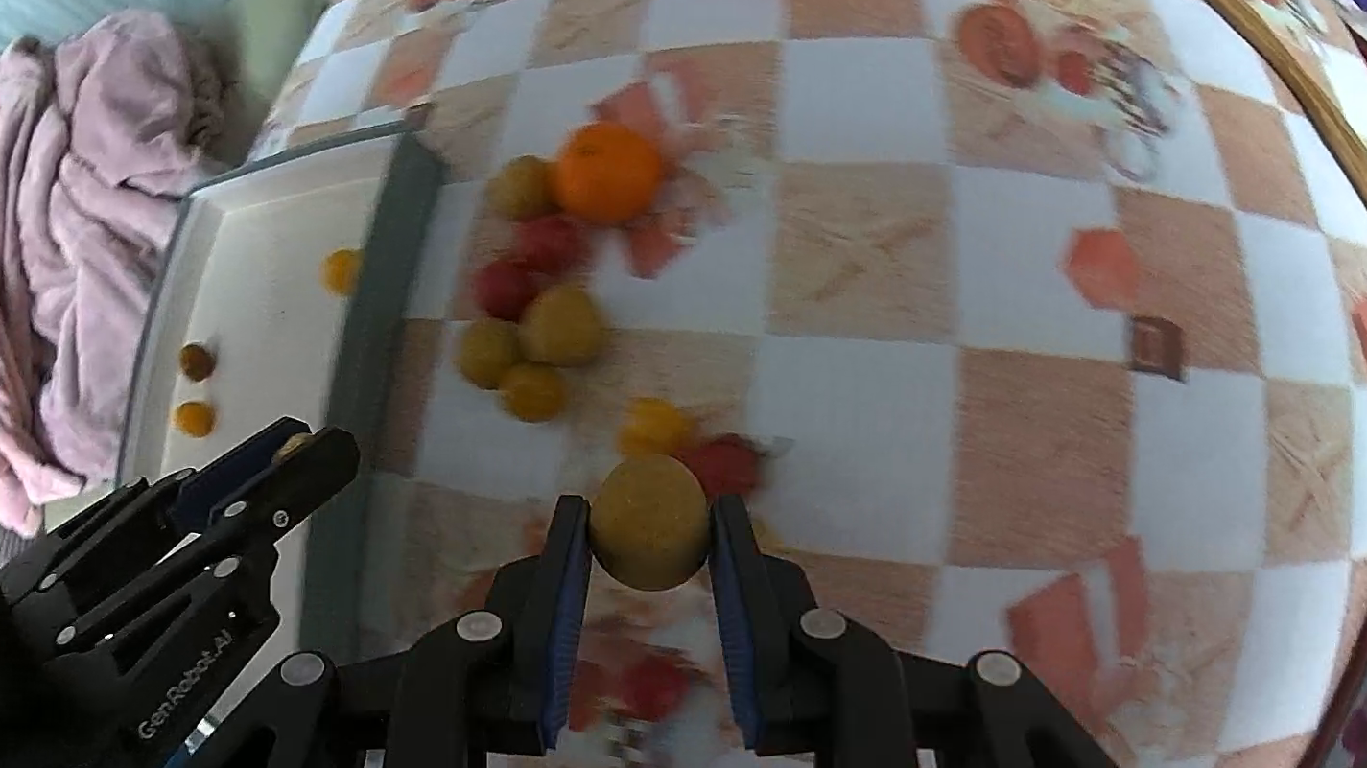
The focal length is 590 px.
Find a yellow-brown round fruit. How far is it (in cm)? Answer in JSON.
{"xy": [648, 509], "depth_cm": 10.5}
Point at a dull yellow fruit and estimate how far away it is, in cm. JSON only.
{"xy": [562, 328], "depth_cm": 19.1}
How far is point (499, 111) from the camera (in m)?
0.260
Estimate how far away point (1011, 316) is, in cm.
16.1
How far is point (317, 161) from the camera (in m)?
0.259
